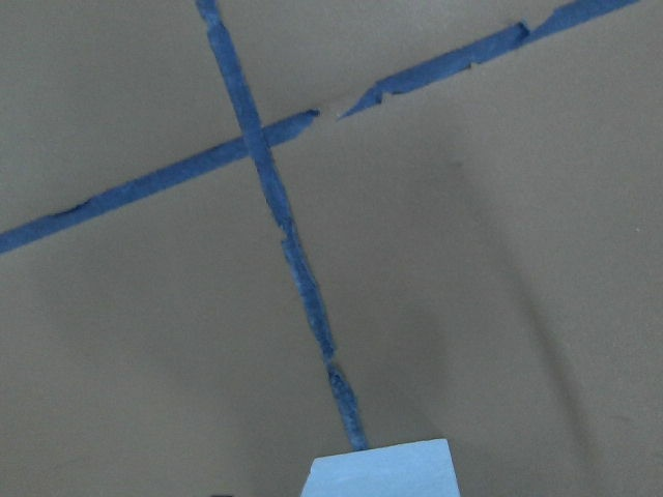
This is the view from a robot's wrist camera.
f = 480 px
[INFO] the surface at column 479, row 415 distance from the surface at column 124, row 138: 20.9 centimeters
[INFO] camera depth of the surface at column 479, row 415: 20.9 centimeters
[INFO] the surface at column 307, row 322 z distance from camera: 22.0 centimeters
[INFO] the surface at column 271, row 378 depth from viewpoint: 22.3 centimeters
[INFO] the surface at column 448, row 475 distance from viewpoint: 17.8 centimeters
